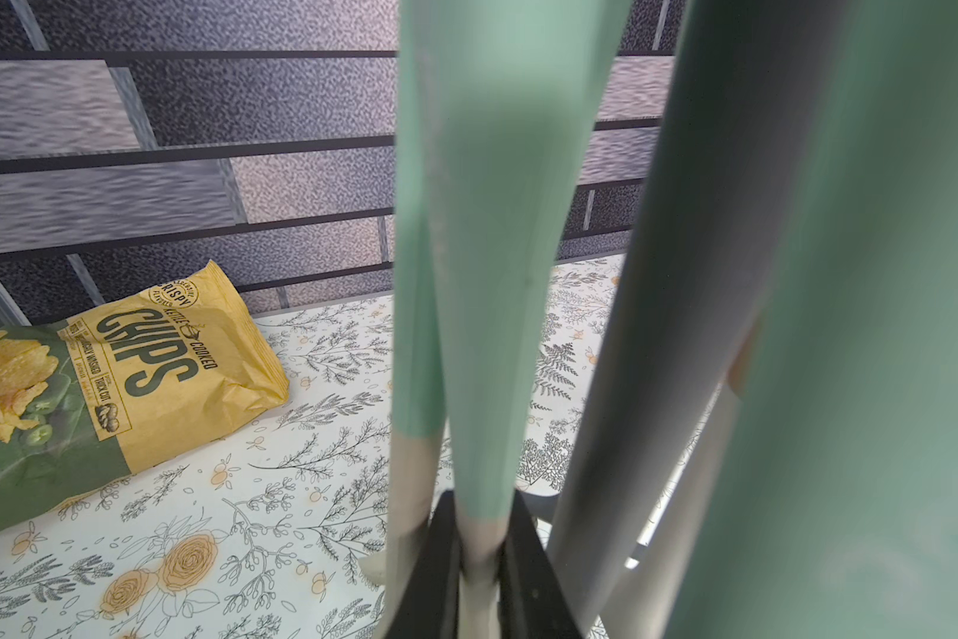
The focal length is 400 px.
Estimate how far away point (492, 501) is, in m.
0.07
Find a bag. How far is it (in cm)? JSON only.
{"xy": [52, 408], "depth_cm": 31.5}
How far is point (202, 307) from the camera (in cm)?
46.0
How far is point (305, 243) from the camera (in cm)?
54.8
